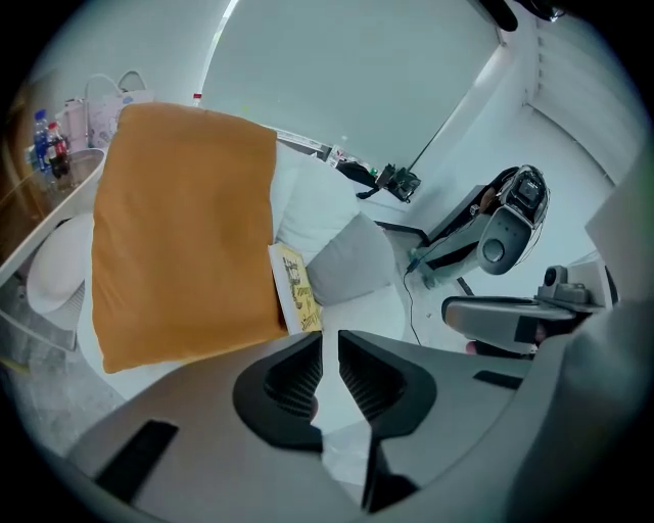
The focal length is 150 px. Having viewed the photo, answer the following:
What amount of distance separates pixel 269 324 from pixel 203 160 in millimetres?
324

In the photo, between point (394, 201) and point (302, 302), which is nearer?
point (302, 302)

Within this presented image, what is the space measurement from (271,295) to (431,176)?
1.770 meters

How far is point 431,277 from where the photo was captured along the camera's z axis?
135.0cm

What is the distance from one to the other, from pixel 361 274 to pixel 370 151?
1.090 metres

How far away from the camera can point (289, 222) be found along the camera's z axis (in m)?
0.455

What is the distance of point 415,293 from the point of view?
121.3 cm

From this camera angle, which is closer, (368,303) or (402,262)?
(368,303)

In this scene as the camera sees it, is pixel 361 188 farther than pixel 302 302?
Yes

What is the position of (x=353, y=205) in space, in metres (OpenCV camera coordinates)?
(0.081, -0.170, 0.494)

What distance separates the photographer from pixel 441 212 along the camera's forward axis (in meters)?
2.066

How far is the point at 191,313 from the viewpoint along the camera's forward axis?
0.173m

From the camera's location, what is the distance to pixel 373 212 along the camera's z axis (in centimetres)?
136.4

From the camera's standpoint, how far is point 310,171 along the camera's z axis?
0.441m

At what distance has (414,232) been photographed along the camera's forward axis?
2160 millimetres

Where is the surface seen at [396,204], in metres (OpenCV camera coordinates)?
(0.681, -0.522, 1.422)

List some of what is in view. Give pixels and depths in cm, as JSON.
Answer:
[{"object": "book", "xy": [297, 288], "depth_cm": 35.2}]

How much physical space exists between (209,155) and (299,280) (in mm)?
327
